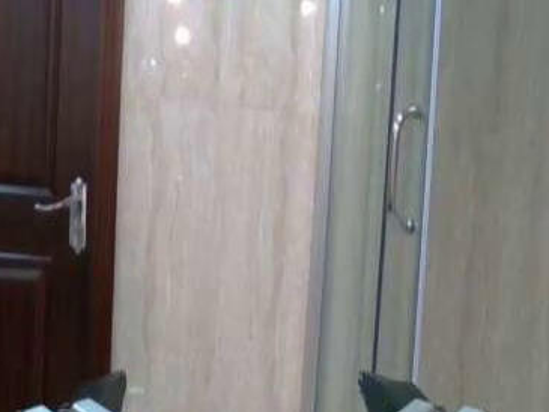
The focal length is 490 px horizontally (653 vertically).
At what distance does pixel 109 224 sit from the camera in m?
1.15

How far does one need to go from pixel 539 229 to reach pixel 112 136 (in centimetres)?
116.7

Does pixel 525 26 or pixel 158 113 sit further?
pixel 525 26

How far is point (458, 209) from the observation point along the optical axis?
137.7cm

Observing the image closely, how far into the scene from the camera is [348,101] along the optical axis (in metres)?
1.24

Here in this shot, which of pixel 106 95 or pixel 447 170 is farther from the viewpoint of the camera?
pixel 447 170

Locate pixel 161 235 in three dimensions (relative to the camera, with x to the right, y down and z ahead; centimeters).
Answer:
(-28.4, 5.4, 119.6)

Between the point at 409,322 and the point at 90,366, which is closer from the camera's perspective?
the point at 409,322

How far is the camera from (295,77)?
4.131 ft

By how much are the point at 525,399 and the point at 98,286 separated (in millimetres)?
1193

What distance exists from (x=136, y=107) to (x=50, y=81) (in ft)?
0.84

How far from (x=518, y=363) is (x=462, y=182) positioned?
1.366ft

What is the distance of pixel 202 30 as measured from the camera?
1206 mm

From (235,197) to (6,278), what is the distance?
24.77 inches

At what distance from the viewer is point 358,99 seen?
4.053 feet

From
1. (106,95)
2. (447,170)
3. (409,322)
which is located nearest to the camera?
(409,322)

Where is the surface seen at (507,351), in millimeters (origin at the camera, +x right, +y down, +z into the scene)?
(639, 303, 1421)

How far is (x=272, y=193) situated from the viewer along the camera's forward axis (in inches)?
49.38

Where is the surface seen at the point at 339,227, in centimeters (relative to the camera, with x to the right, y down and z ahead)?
(15.6, 4.0, 124.0)

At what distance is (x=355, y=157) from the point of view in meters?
1.23

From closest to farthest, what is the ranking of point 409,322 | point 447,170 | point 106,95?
point 409,322
point 106,95
point 447,170

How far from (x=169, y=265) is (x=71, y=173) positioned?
0.33m

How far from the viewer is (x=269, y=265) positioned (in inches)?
49.51
